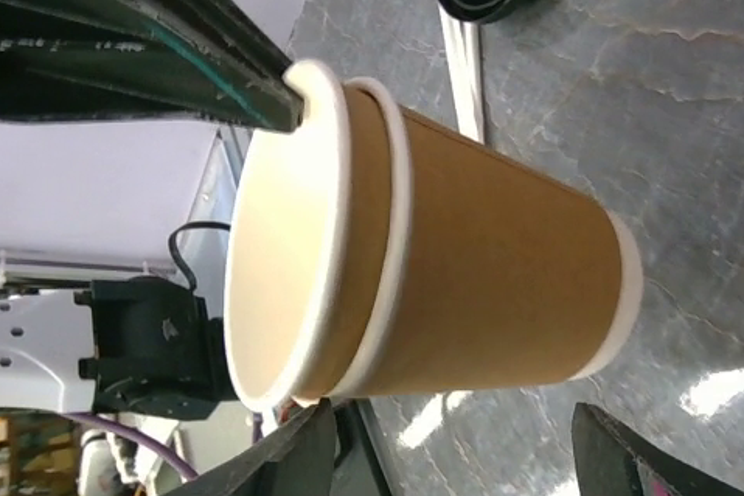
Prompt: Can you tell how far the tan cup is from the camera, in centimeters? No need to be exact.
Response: 13 cm

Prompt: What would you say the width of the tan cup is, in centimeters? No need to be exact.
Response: 7 cm

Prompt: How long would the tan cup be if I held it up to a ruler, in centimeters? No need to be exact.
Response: 11 cm

